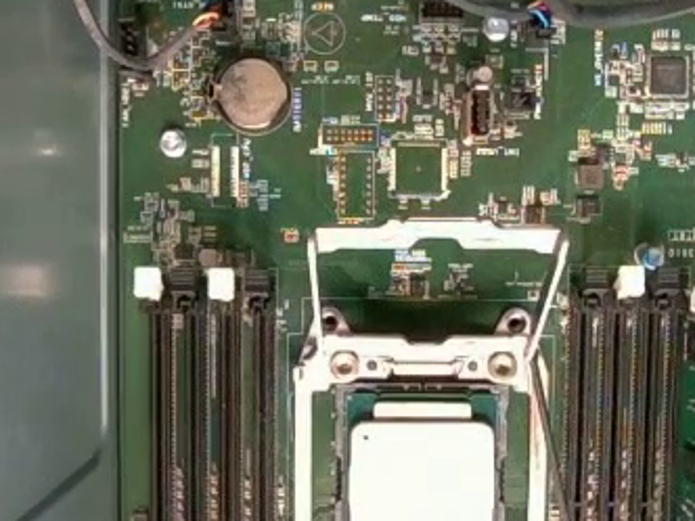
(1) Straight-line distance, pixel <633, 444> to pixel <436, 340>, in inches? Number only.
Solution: 2.7
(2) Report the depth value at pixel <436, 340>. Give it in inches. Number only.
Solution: 9.3
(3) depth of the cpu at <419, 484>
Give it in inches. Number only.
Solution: 9.4
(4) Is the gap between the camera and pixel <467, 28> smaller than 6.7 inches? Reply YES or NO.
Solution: NO.
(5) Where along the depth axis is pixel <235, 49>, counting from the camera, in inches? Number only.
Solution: 9.7
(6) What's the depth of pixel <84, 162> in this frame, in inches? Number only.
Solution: 9.1
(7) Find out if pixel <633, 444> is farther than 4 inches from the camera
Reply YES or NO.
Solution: YES.
